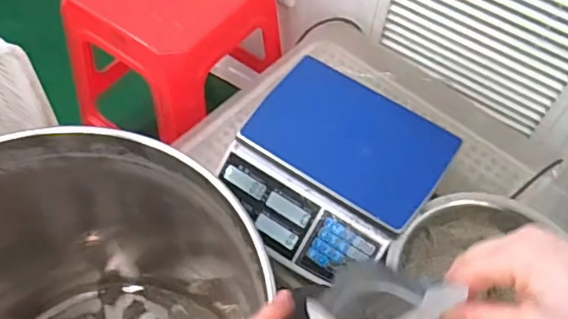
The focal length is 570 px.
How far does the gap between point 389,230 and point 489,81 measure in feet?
1.625

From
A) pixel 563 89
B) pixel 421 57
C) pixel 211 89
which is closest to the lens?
pixel 563 89

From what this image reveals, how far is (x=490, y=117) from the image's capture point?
1.139 metres

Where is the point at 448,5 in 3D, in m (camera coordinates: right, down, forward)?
(0.298, -0.280, 1.040)

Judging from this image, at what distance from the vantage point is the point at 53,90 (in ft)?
6.165

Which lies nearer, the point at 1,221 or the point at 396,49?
the point at 1,221

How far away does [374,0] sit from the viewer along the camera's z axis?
43.35 inches

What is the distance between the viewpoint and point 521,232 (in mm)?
395

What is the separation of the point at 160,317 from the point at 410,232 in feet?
1.957

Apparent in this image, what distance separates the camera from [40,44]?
178.2cm

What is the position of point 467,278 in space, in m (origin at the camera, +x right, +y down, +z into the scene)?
(0.127, 0.082, 0.396)

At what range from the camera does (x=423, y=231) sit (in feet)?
2.631

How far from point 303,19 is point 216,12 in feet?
1.050

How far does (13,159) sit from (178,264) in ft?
1.575

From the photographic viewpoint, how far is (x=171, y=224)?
2.679 feet

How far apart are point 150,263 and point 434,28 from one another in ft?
2.397

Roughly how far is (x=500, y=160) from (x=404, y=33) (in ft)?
1.056

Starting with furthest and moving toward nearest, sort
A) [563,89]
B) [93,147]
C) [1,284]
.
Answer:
[563,89]
[1,284]
[93,147]

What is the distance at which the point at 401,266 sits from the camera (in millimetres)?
766

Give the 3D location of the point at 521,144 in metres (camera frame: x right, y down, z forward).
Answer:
(0.466, -0.030, 1.125)

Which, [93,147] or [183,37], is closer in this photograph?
[93,147]

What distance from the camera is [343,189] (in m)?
0.790

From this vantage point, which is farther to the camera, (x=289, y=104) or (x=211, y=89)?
(x=211, y=89)
